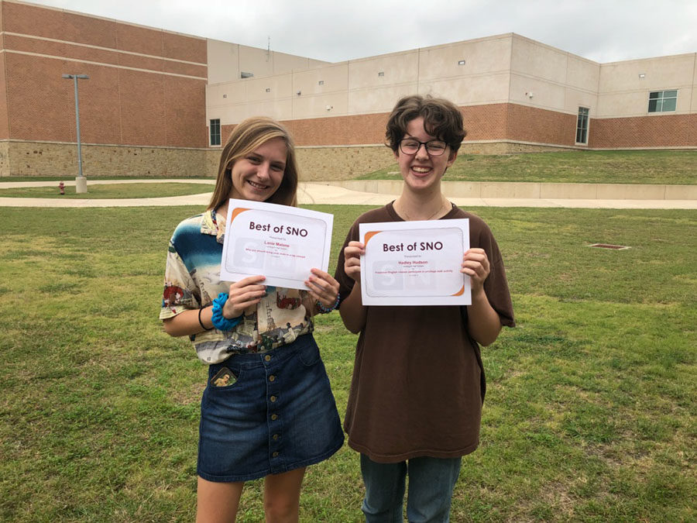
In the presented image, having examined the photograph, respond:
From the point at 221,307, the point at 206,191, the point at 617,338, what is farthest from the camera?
the point at 206,191

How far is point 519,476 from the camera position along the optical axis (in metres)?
3.07

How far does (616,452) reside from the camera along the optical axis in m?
3.29

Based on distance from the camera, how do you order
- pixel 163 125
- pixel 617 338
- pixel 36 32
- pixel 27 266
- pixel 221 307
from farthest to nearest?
pixel 163 125, pixel 36 32, pixel 27 266, pixel 617 338, pixel 221 307

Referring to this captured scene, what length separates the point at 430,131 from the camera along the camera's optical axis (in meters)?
1.86

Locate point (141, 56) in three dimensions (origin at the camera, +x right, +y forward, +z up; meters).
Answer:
(-15.76, 39.94, 15.55)

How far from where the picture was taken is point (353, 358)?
188 inches

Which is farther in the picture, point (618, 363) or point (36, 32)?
point (36, 32)

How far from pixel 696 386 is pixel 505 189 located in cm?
1842

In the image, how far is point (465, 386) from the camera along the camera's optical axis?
75.8 inches

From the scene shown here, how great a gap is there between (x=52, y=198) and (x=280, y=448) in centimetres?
2261

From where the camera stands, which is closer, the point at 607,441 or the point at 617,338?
the point at 607,441

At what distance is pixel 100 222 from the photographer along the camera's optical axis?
45.0 feet

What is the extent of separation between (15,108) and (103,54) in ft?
23.8

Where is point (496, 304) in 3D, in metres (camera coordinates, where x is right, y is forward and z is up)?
(0.55, 1.94, -0.16)

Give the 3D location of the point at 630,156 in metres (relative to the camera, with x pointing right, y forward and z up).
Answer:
(14.66, 27.34, 5.45)

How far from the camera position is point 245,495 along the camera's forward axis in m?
2.97

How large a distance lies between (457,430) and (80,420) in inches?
114

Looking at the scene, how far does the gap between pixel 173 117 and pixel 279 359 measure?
146 feet

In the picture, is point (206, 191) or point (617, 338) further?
point (206, 191)

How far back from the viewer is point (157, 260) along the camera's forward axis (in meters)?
8.86

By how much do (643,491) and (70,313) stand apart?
577cm

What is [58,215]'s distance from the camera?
1523 cm
